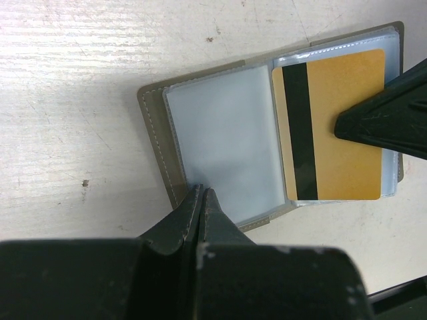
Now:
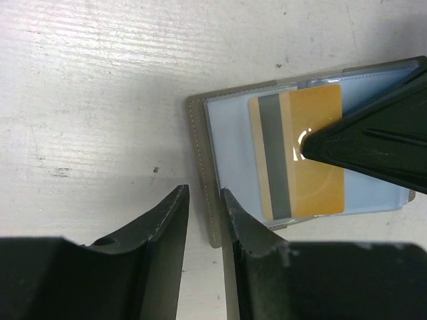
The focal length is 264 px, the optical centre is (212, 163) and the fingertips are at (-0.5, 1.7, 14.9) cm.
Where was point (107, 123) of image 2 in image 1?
[7, 137]
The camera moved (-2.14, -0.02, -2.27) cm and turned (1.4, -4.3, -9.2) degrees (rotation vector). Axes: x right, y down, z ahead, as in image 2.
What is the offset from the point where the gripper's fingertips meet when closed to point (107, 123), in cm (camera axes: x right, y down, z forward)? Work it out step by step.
In image 1: (7, 137)
Lens distortion: small
With the camera's turn undone = (7, 137) rotated by (-1.4, 4.3, 9.2) degrees = (43, 116)
Parallax in x = 43 − 107 = -64 px
Pixels from centre = 43 − 212 = -169 px
Depth = (focal length × move right − pixels from centre × move ahead) ÷ parallax = (264 × (-2.14) − (-169) × (-2.27)) ÷ (-64) = (-564.96 − 383.63) ÷ (-64) = -948.59 ÷ (-64) = 14.8 cm
Right of the camera = (x − centre x) × depth ÷ focal length = (107 − 212) × 14.8 ÷ 264 = -5.9 cm
Down from the camera = (y − centre y) × depth ÷ focal length = (123 − 163) × 14.8 ÷ 264 = -2.2 cm
Offset = (right, down, depth) − fingertips = (-5.9, -2.2, 14.8) − (-0.5, 1.7, 14.9) = (-5.4, -3.9, -0.1) cm
Between the fingers? no
